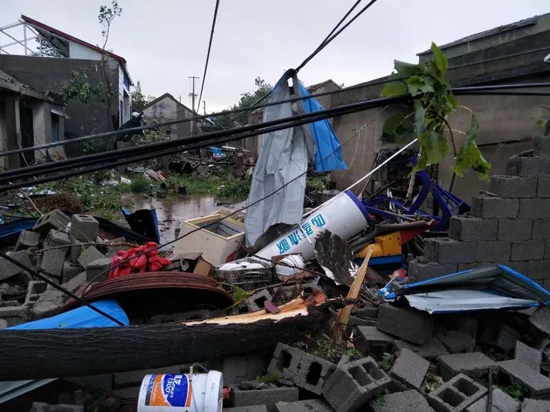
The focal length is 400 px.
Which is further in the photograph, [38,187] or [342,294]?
[38,187]

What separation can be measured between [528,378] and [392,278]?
96.3 inches

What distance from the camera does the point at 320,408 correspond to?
9.79ft

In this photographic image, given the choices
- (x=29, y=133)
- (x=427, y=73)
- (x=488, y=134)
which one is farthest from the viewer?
(x=29, y=133)

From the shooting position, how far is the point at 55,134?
690 inches

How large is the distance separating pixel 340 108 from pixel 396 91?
13.4 inches

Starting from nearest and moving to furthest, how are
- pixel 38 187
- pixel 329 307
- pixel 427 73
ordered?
1. pixel 427 73
2. pixel 329 307
3. pixel 38 187

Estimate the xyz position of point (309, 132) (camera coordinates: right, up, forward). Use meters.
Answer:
(0.57, 1.21, 6.61)

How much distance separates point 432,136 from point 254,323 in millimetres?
2375

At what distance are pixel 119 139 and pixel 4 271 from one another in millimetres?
12938

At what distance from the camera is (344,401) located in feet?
9.65

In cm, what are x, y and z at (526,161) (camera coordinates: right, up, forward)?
(280, 50, 443)

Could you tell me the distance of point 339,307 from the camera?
425 centimetres

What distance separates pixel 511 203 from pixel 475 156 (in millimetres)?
2957

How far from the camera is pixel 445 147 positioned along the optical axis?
2.03 metres

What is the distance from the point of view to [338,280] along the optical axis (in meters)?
5.30

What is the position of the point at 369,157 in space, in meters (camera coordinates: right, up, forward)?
(2.86, 1.47, 12.07)

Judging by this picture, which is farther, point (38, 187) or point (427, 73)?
point (38, 187)

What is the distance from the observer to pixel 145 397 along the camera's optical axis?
266cm

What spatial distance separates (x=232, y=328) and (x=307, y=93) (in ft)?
15.9

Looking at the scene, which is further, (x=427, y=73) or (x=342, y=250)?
(x=342, y=250)

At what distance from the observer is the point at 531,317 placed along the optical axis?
3.85 meters

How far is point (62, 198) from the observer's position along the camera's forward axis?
407 inches
